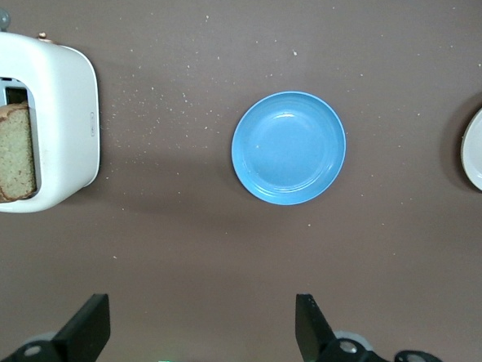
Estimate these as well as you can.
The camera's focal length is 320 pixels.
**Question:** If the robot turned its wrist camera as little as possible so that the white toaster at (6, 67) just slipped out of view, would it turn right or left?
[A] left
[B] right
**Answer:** [B] right

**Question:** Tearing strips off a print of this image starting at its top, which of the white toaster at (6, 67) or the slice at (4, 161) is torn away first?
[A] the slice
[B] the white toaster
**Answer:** [B] the white toaster

